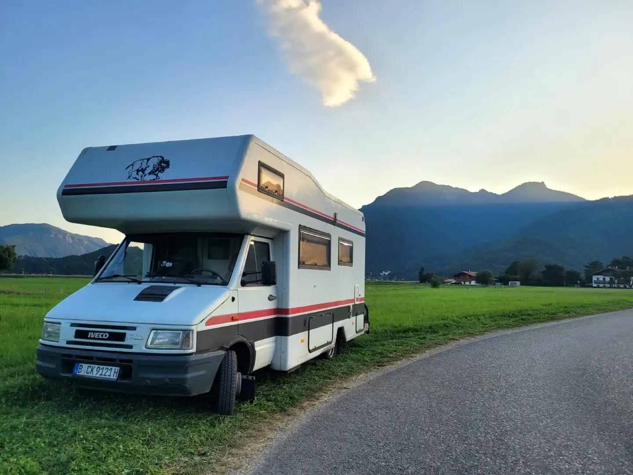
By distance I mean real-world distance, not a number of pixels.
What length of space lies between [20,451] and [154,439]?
3.66 feet

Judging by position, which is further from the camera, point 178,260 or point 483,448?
point 178,260

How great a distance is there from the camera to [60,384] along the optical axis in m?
6.16

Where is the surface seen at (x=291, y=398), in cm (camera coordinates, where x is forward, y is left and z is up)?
(660, 35, -223)

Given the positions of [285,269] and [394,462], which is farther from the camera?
[285,269]

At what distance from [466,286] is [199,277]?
7738cm

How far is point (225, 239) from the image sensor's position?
640 cm

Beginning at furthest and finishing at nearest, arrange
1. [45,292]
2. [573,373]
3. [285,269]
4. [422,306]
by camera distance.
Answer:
[45,292] → [422,306] → [573,373] → [285,269]

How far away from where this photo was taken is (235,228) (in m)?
6.20

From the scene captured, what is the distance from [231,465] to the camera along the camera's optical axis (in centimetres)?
431

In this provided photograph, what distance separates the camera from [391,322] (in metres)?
16.2

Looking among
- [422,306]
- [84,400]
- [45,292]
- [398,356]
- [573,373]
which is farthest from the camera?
[45,292]

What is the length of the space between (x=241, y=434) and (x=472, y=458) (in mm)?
2355

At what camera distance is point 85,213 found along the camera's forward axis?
632 centimetres

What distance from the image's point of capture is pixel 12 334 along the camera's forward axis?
11.5 m

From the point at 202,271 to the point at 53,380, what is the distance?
6.77 ft

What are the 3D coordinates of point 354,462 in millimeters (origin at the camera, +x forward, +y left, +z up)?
(4434, -350, -2089)

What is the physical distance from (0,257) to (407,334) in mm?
48663

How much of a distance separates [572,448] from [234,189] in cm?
455

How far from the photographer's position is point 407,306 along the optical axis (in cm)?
2453

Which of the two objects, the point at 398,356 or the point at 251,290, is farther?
the point at 398,356

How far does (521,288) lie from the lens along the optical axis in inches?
2450

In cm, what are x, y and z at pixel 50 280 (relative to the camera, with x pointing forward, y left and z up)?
(5097, 2843, -463)
